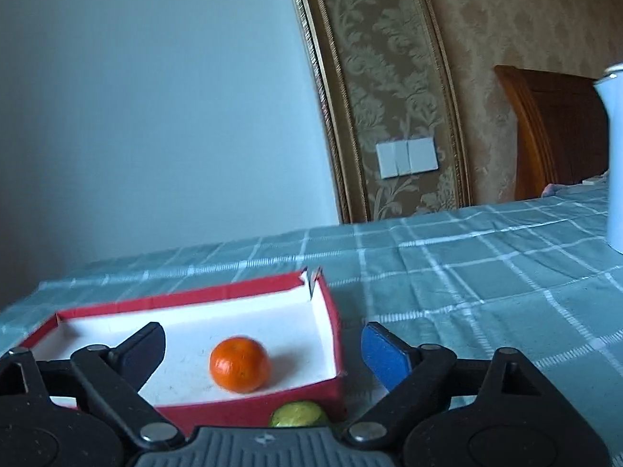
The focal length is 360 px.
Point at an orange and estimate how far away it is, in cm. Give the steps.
Location: (239, 362)
Opposite edges: (209, 364), (270, 364)
Span in pixels = 270 - 209 = 61 px
Real span ≈ 4.2 cm
Depth = focal length × real span / span in pixels = 360 × 4.2 / 61 = 24.8 cm
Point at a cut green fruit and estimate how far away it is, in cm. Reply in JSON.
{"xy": [303, 413], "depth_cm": 16.9}
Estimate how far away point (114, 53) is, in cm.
81.1
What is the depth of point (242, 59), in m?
0.838
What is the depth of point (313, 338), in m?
0.292
